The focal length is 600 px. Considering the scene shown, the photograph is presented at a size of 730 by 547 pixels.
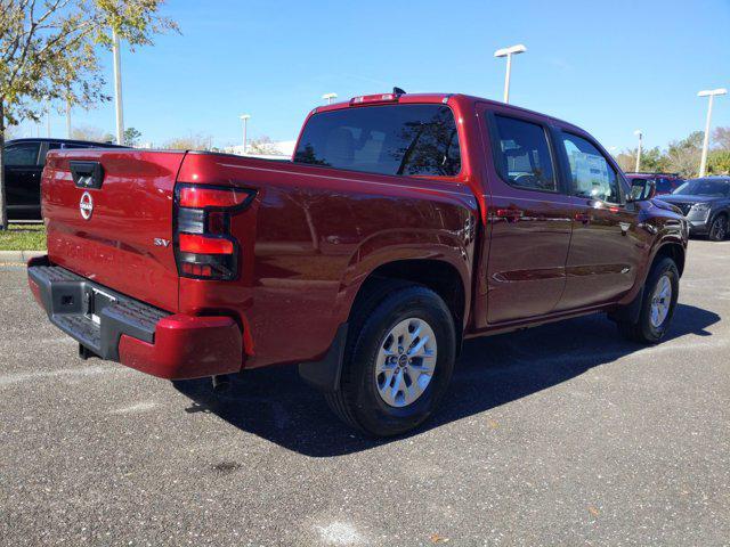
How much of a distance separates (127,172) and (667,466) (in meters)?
3.05

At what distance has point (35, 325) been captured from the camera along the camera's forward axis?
16.8 ft

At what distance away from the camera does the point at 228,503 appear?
2570 mm

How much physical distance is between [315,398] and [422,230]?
1.35 metres

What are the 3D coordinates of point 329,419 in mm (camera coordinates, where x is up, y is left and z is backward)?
(-858, 210, -3500)

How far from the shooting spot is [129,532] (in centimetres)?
232

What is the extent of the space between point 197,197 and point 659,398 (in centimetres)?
342

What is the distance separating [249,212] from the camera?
242 centimetres

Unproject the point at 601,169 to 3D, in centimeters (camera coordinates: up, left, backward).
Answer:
(84, -190, -480)

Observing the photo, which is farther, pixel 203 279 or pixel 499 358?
pixel 499 358

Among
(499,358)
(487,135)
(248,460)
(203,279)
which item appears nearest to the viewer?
(203,279)

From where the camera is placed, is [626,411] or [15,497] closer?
[15,497]

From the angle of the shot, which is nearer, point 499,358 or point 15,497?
point 15,497

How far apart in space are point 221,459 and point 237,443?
0.64 ft

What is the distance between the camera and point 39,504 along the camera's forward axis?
248cm

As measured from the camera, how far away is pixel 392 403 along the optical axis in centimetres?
328

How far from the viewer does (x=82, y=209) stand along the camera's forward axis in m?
3.09

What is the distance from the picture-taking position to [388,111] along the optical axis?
404 cm

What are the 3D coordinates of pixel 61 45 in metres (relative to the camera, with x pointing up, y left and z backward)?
(3.88, 5.16, -10.16)

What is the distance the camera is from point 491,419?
3615 millimetres

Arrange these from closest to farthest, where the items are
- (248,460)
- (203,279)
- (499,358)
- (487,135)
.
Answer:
(203,279) < (248,460) < (487,135) < (499,358)

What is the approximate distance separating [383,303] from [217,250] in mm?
1032

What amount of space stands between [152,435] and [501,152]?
267cm
